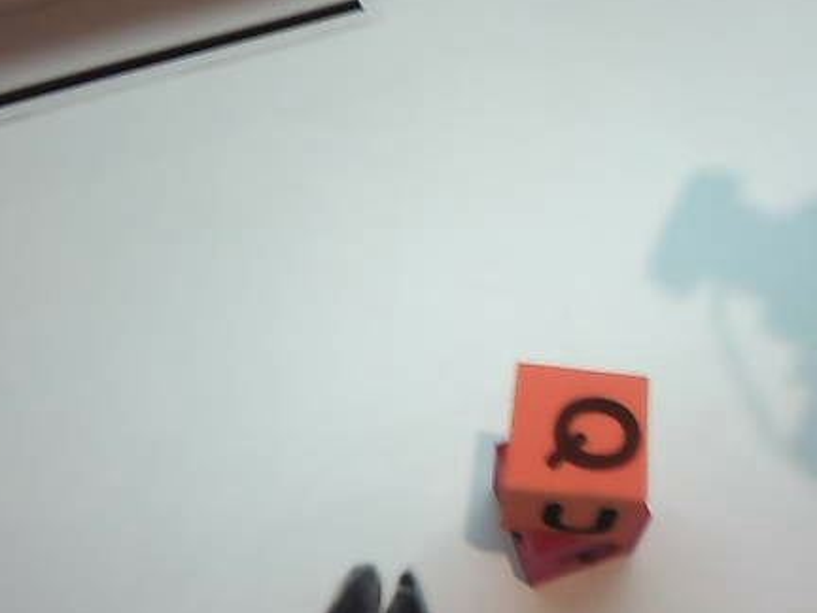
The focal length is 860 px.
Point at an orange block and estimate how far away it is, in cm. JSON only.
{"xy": [573, 477], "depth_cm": 31.4}
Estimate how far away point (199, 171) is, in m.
0.537
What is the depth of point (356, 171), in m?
0.535
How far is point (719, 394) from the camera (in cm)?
44.3
